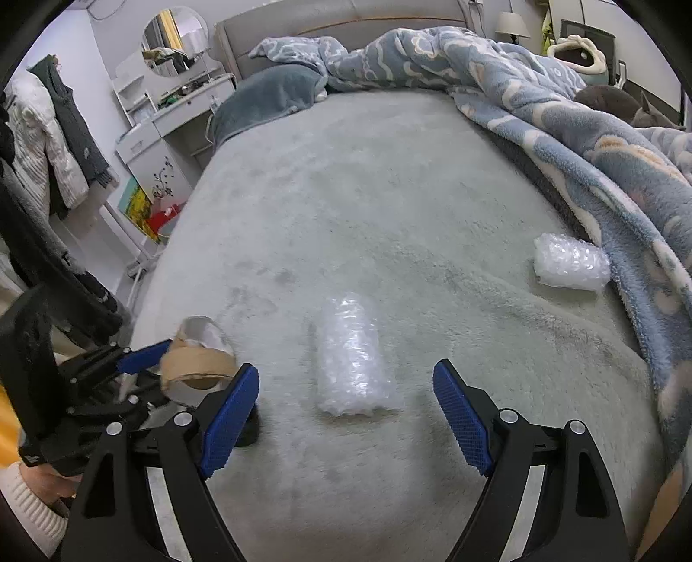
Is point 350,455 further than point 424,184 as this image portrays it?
No

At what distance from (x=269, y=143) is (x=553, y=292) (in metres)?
0.539

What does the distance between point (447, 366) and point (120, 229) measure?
4.855 ft

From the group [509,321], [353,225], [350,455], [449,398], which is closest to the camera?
[449,398]

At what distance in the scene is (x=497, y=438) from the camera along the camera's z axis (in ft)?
0.207

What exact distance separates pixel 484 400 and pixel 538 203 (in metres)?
0.221

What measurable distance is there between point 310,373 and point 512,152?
0.334 meters

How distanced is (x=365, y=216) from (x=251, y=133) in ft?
1.859

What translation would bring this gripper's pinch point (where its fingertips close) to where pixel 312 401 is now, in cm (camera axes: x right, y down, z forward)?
(-1.9, 2.6, 1.2)

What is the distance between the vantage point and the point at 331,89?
2.372 ft

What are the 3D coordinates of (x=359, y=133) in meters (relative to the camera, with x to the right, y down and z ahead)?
(0.024, -0.260, 0.383)

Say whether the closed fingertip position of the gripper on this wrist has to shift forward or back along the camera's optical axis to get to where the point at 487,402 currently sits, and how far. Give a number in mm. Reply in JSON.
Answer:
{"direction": "back", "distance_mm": 50}

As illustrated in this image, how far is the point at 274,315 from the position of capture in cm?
18.7

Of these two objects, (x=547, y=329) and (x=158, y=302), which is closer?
(x=547, y=329)

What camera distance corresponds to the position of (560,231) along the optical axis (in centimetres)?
17.2

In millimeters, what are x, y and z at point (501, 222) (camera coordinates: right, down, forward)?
(133, -58, 193)

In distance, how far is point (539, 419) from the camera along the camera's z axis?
10.0cm

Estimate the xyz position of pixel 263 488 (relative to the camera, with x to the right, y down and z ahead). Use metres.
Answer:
(-0.045, 0.109, 0.112)

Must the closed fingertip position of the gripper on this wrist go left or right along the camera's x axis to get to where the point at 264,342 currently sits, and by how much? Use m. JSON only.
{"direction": "left", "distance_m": 0.056}

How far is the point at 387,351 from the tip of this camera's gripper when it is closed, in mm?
31

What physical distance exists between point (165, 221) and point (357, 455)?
1.615 meters

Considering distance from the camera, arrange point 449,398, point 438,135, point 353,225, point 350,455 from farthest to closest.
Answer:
point 438,135 → point 353,225 → point 350,455 → point 449,398

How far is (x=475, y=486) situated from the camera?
0.091 metres

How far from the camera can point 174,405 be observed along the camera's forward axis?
0.514 ft

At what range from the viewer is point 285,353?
6.49 inches

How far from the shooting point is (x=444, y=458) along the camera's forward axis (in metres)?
0.105

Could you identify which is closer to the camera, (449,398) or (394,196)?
(449,398)
